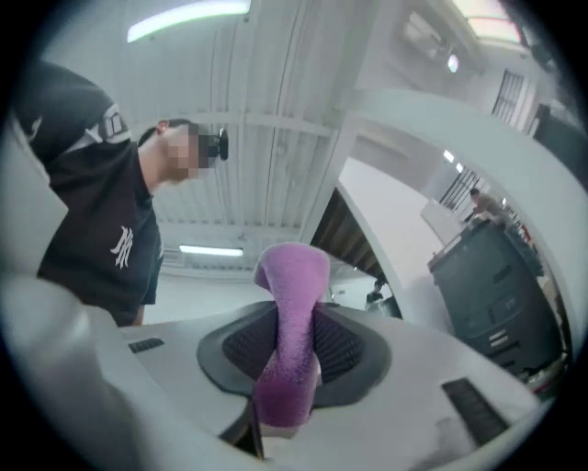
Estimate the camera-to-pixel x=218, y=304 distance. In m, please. 2.74
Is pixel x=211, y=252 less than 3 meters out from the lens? Yep.
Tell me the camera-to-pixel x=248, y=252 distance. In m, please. 2.92
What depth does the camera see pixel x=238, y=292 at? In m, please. 3.04
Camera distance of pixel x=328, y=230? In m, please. 2.39
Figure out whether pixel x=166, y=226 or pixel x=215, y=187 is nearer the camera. pixel x=215, y=187
